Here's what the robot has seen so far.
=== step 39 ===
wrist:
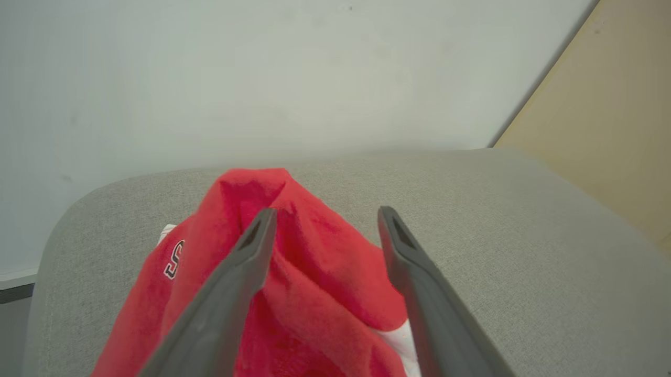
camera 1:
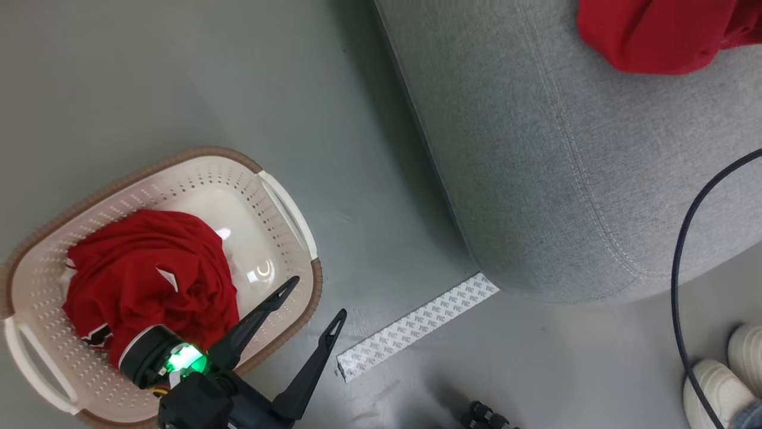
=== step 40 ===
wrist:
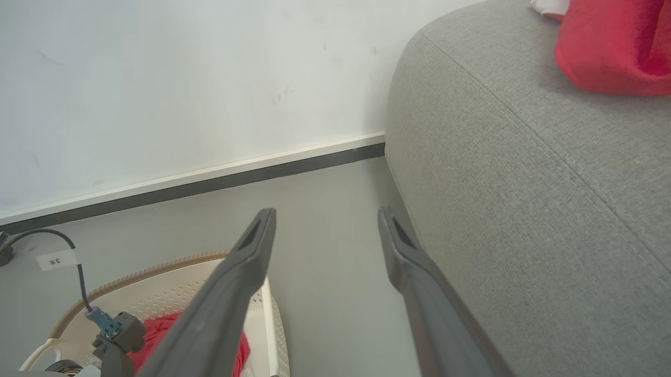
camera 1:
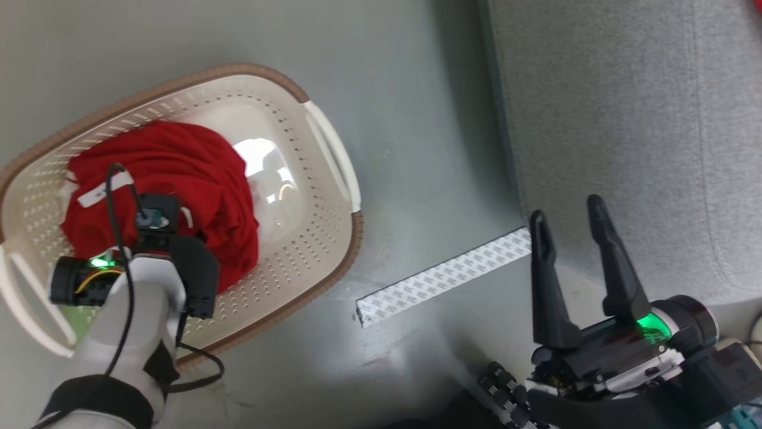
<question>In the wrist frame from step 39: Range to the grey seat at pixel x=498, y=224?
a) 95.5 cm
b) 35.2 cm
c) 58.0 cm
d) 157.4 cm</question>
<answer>b)</answer>
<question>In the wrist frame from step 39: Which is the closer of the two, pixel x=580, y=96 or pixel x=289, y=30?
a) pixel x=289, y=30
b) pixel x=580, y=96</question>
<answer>a)</answer>
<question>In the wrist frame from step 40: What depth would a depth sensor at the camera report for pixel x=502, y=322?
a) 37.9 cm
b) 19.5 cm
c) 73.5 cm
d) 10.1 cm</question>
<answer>b)</answer>
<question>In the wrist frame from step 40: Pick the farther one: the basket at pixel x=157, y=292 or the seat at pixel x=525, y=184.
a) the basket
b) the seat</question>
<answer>a)</answer>
